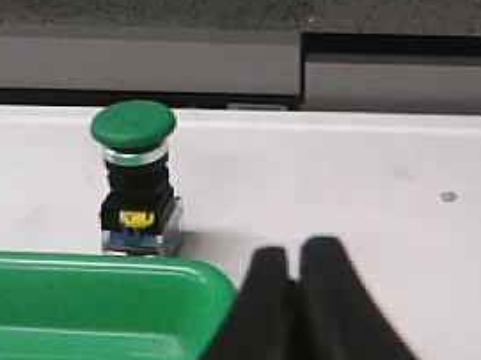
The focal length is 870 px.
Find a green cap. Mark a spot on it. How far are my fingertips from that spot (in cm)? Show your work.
Where the fingertips would meet: pixel (311, 309), depth ≈ 11.7 cm
Green cap: pixel (139, 125), depth ≈ 38.7 cm
Forward = object depth - fingertip depth = 38.7 - 11.7 = 27.0 cm
Right of the fingertips ≈ -6.9 cm
Down from the fingertips ≈ -0.7 cm
Distance = sqrt(forward^2 + right^2 + down^2) = sqrt(27.0^2 + (-6.9)^2 + (-0.7)^2) = 27.9 cm
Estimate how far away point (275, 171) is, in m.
0.495
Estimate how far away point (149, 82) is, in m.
0.571
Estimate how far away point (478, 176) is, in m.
0.489
